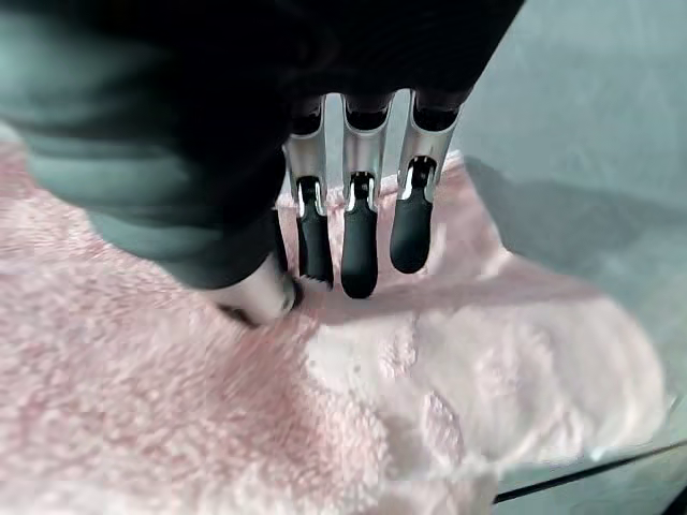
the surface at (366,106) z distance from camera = 0.106 m
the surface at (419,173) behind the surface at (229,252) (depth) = 0.059 m
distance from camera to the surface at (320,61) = 0.064 m
